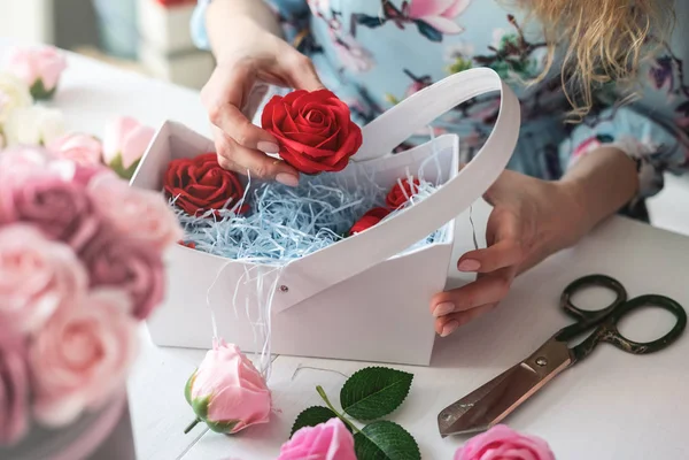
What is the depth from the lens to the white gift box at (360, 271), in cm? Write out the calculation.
Edges: (134, 174), (502, 171)
Physical size parallel to the image plane ≈ 25.1 cm
Apparent size = √((502 − 134)² + (174 − 171)²) = 368 px
Focal length ≈ 760 px
Distance from the camera = focal length × physical size ÷ apparent size = 760 × 25.1 ÷ 368 = 51.8 cm
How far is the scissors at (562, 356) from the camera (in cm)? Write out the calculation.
Edges: (437, 422), (684, 309)
Physical size parallel to the image plane ≈ 19.3 cm
Apparent size = √((684 − 437)² + (422 − 309)²) = 272 px
Distance from the camera = focal length × physical size ÷ apparent size = 760 × 19.3 ÷ 272 = 53.9 cm
